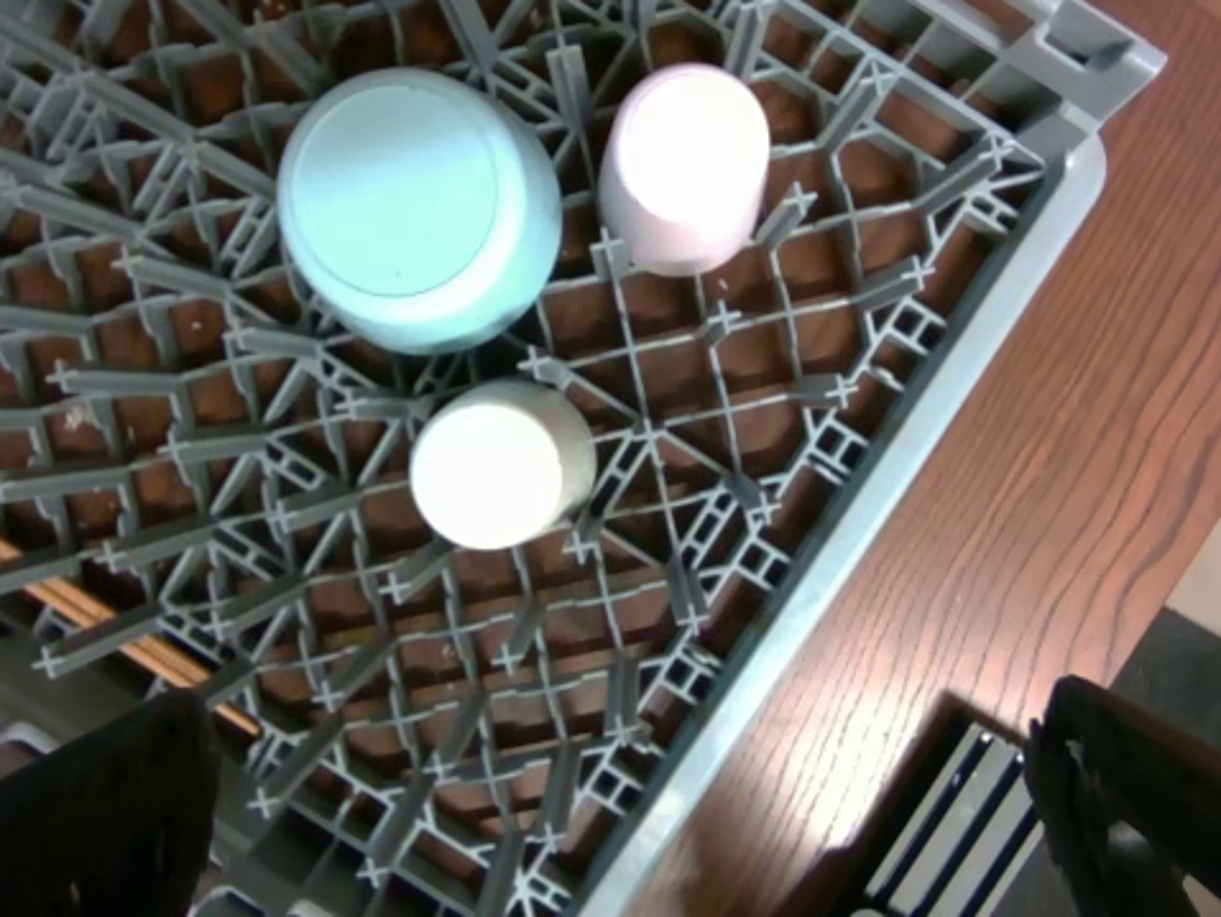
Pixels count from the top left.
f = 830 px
Planning a pinch grasp: is the light-blue bowl narrower than the 90 mm finger gap?
a. No
b. Yes
a
Along the viewing direction, how far away is the chopstick?
a. 413 mm
b. 194 mm
c. 91 mm
a
